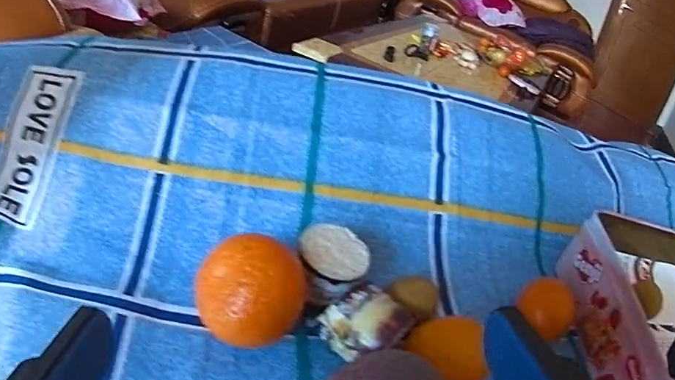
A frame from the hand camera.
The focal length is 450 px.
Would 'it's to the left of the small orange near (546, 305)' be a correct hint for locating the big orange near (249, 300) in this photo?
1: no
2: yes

2

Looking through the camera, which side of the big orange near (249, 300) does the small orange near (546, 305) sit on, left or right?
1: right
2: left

1

